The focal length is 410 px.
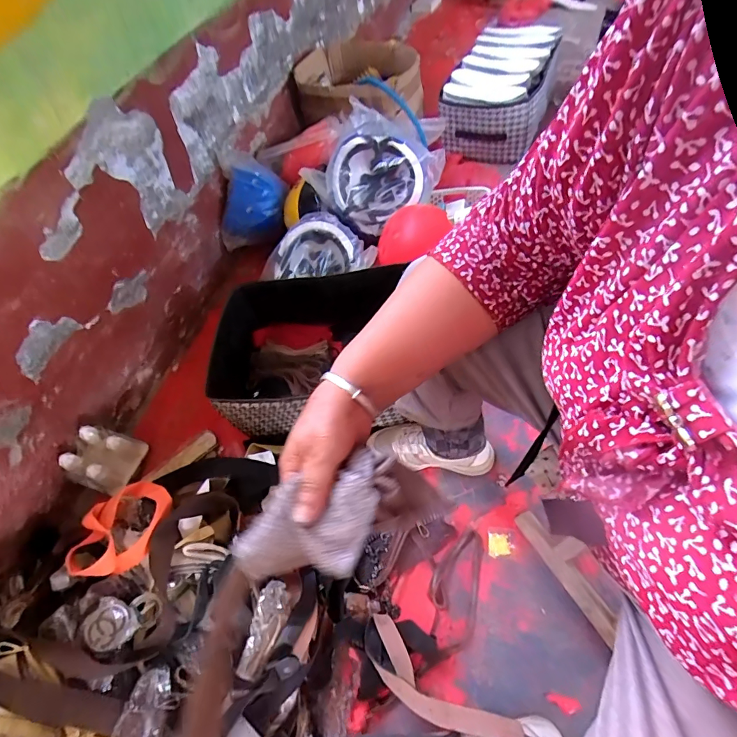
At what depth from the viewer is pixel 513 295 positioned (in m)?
0.37

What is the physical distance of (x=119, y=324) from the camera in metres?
0.93

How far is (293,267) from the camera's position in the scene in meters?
1.03

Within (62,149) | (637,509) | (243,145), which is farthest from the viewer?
(243,145)

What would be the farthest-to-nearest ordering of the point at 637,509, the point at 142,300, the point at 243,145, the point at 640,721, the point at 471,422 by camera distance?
the point at 243,145 → the point at 142,300 → the point at 471,422 → the point at 640,721 → the point at 637,509

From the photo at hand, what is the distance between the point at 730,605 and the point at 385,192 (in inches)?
41.92

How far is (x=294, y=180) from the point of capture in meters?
1.24

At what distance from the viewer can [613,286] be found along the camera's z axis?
0.24 meters

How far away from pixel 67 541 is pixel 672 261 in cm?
101.6

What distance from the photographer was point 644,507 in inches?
9.41

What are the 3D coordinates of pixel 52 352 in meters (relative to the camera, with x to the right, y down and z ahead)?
(-0.603, -0.030, 0.776)

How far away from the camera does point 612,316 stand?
0.24 metres

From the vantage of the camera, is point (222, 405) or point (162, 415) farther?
point (162, 415)

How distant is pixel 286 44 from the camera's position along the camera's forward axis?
125.4cm

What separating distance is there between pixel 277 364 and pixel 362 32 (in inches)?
58.87

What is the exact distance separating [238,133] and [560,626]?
4.515ft

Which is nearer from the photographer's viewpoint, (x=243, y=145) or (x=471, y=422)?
(x=471, y=422)

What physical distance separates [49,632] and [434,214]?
108.6cm

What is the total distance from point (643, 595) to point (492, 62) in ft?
5.12

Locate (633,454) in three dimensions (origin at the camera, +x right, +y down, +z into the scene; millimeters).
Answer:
(146, 48, 227)

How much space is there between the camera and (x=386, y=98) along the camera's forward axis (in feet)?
3.85

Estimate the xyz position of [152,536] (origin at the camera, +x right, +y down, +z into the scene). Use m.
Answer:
(-0.340, 0.265, 0.638)
